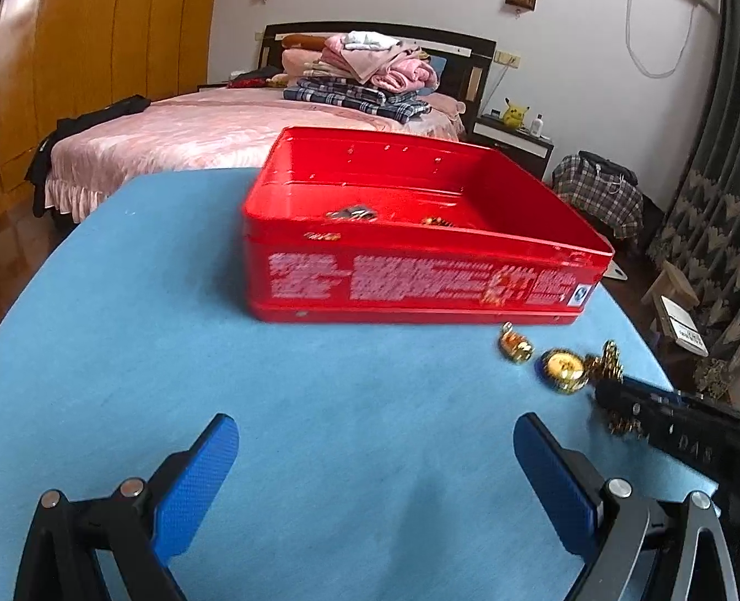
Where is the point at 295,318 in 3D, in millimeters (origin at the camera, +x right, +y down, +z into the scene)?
(-43, 10, 193)

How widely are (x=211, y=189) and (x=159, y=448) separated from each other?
0.987ft

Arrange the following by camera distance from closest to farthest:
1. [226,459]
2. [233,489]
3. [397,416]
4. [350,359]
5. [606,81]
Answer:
[226,459] < [233,489] < [397,416] < [350,359] < [606,81]

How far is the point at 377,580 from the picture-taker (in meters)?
0.096

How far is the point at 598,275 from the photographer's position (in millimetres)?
201

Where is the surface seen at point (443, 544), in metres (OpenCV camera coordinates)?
(0.030, 0.098, 0.109)

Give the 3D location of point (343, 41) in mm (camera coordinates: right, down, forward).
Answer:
(-113, -1069, 1091)

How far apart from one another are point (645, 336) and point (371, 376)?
5.010ft

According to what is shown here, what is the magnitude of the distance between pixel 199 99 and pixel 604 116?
2.439m

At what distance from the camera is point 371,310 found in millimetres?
195

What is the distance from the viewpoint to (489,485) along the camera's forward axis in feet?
0.431

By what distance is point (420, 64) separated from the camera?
1.130m

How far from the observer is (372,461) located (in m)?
0.137

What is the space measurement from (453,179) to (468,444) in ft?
1.049

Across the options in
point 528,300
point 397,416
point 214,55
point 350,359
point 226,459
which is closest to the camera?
point 226,459

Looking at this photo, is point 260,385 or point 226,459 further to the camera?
point 260,385

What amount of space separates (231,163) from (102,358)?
21.46 inches

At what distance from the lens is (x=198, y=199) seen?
0.317 metres

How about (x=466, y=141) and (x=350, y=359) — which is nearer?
(x=350, y=359)

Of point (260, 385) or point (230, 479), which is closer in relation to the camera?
point (230, 479)

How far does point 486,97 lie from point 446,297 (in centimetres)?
234.1

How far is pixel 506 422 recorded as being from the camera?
0.160 meters

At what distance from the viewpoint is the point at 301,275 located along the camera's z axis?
0.575ft
